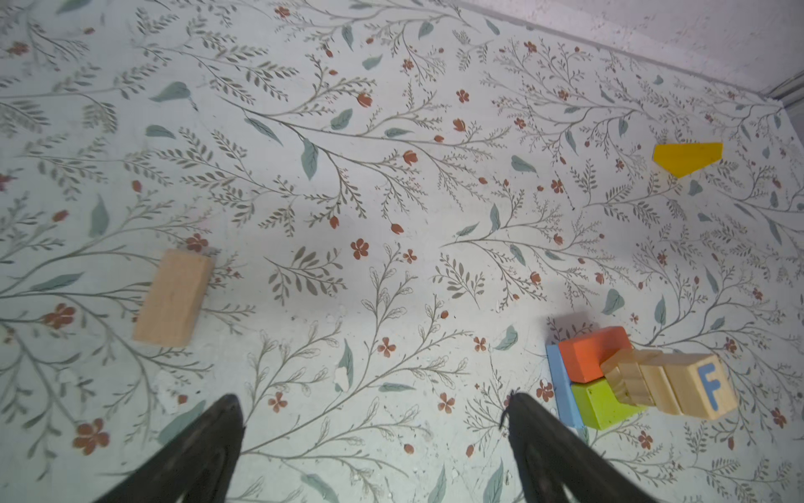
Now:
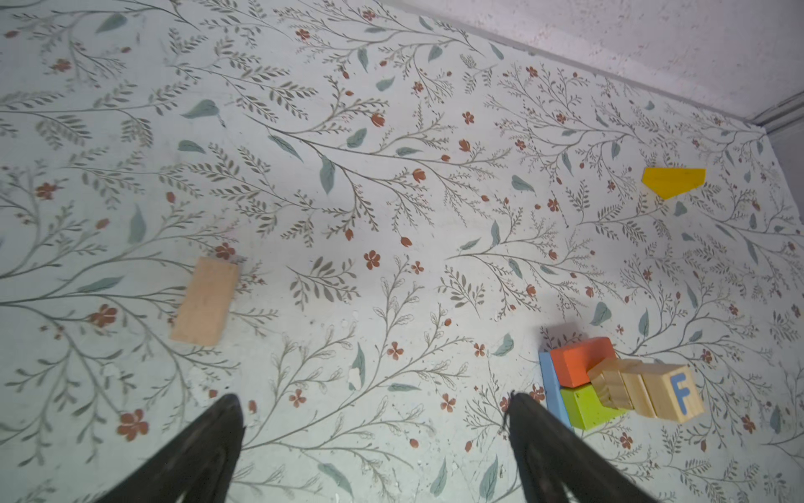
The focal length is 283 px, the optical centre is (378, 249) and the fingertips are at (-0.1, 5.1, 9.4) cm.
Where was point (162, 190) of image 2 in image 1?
[127, 179]
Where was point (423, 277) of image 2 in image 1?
[416, 266]
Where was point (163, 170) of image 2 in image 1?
[129, 157]
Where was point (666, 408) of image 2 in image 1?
[693, 403]
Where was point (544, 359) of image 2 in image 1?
[551, 352]
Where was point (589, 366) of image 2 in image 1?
[603, 359]
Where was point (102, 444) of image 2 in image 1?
[56, 458]
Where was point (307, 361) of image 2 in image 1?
[288, 361]
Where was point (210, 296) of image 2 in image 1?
[178, 291]
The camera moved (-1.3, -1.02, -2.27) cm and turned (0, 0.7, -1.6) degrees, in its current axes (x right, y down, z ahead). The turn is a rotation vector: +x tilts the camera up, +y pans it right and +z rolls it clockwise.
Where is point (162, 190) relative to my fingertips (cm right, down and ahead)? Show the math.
In image 1: (127, 179)
Lens distortion: small
With the camera's turn undone = (127, 179) rotated by (0, -0.7, 1.6) degrees = (123, 171)
Parallax in x = 123 − 162 = -39 px
Pixels from centre = 123 − 378 = -255 px
Depth = (focal length × move right − pixels from centre × move ahead) ÷ parallax = (283 × (-1.3) − (-255) × (-2.27)) ÷ (-39) = (-367.9 − 578.85) ÷ (-39) = -946.75 ÷ (-39) = 24.3 cm
Right of the camera ≈ -18.5 cm
Down from the camera ≈ -4.7 cm
Offset = (right, down, depth) − fingertips = (-18.5, -4.7, 24.3) − (-0.1, 5.1, 9.4) = (-18.4, -9.8, 14.9) cm
Between the fingers? no
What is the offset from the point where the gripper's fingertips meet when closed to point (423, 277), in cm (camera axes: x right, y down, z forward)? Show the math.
In image 1: (416, 266)
Lens distortion: small
With the camera's turn undone = (416, 266) rotated by (0, -0.7, 1.6) degrees = (412, 267)
Parallax in x = 412 − 423 = -11 px
Pixels from centre = 412 − 378 = 34 px
Depth = (focal length × move right − pixels from centre × move ahead) ÷ parallax = (283 × (-1.3) − 34 × (-2.27)) ÷ (-11) = (-367.9 − (-77.18)) ÷ (-11) = -290.72 ÷ (-11) = 26.4 cm
Right of the camera = (x − centre x) × depth ÷ focal length = (423 − 378) × 26.4 ÷ 283 = 4.2 cm
Down from the camera = (y − centre y) × depth ÷ focal length = (277 − 249) × 26.4 ÷ 283 = 2.6 cm
Offset = (right, down, depth) − fingertips = (4.2, 2.6, 26.4) − (-0.1, 5.1, 9.4) = (4.3, -2.5, 17.0) cm
Between the fingers? no
